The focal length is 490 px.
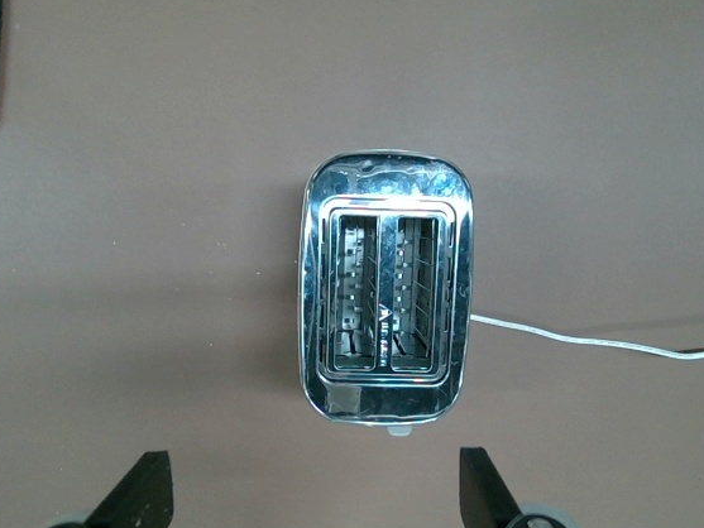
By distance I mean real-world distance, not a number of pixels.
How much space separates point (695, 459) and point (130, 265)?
788 mm

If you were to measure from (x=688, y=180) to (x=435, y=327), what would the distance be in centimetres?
42.1

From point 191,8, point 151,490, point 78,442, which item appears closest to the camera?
point 151,490

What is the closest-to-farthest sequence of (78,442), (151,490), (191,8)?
(151,490) → (191,8) → (78,442)

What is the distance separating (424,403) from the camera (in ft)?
1.459

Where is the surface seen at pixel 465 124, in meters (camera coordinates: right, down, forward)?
(0.139, -0.171, 0.606)

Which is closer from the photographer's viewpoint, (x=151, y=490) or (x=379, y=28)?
(x=151, y=490)

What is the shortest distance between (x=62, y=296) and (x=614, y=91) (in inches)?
28.83

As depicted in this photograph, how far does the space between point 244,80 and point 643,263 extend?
55.1 centimetres

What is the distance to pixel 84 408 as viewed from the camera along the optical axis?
0.618 m

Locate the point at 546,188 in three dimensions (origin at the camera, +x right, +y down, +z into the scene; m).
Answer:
(0.244, -0.094, 0.616)

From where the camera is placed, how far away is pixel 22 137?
1.927ft

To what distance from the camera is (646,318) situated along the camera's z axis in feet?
2.078

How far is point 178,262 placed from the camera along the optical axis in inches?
23.86

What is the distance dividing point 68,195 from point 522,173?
56.0 centimetres

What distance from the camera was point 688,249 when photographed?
0.628 m

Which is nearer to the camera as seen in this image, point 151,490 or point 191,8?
point 151,490

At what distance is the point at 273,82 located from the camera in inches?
23.35

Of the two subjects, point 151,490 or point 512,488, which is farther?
point 512,488

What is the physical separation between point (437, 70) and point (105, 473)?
666 millimetres

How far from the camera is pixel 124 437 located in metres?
0.623

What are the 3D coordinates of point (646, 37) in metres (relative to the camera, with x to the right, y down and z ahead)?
(0.360, -0.277, 0.604)

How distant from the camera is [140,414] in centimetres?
62.1
